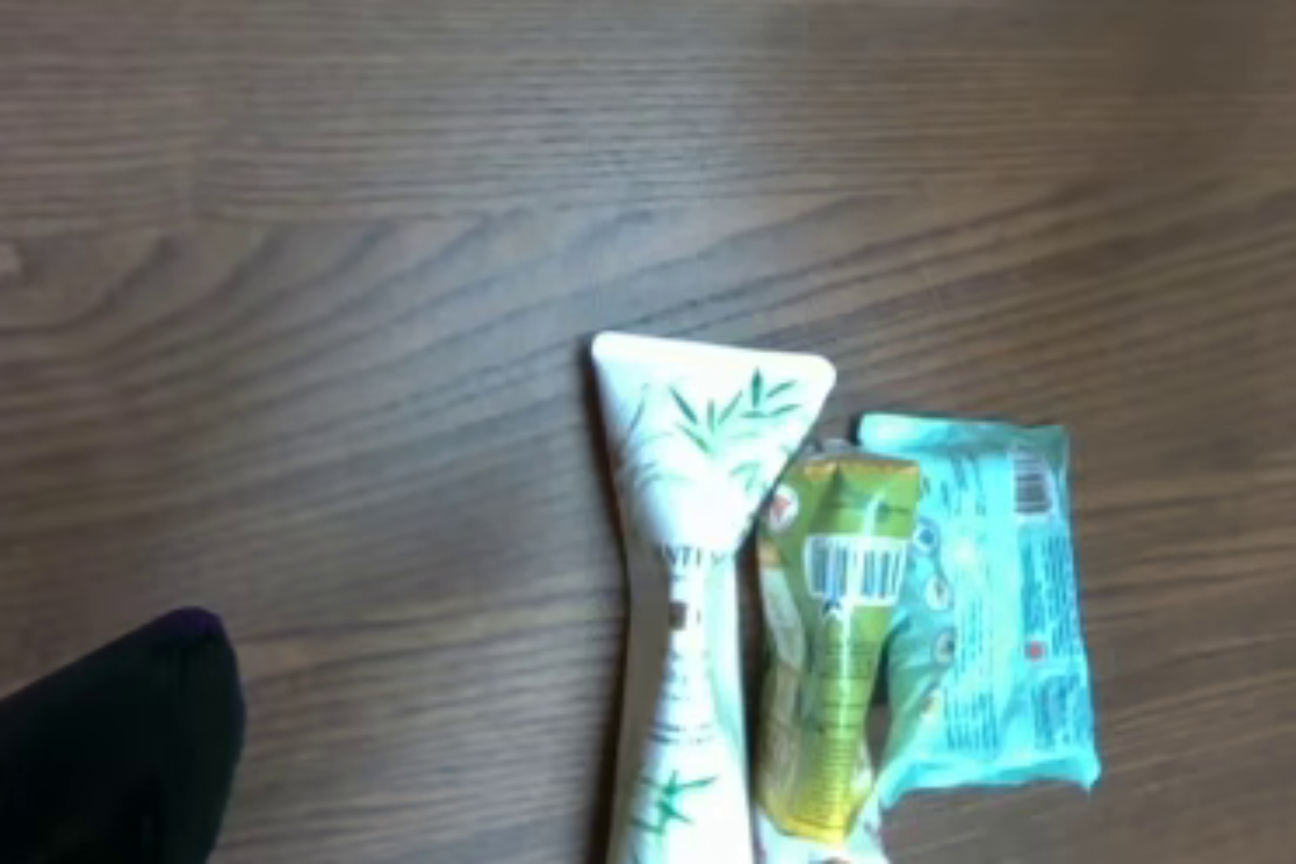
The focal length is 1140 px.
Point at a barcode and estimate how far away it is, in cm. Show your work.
Pixel: (858, 566)
Edges: (806, 571), (900, 571)
Span in the image = 900 - 806 = 94 px
Physical span: about 2.9 cm
Depth = focal length * physical span / span in the image = 1140 * 2.9 / 94 = 35.2 cm
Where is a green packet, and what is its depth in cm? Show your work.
Pixel: (991, 684)
Edges: (969, 424), (989, 786)
Span in the image = sqrt((989 - 969)^2 + (786 - 424)^2) = 363 px
Physical span: about 12.1 cm
Depth = focal length * physical span / span in the image = 1140 * 12.1 / 363 = 38.0 cm
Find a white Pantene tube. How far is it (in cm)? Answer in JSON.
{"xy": [712, 409], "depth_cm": 36.5}
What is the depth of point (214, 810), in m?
0.093
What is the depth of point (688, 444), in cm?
35.8
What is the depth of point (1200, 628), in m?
0.452
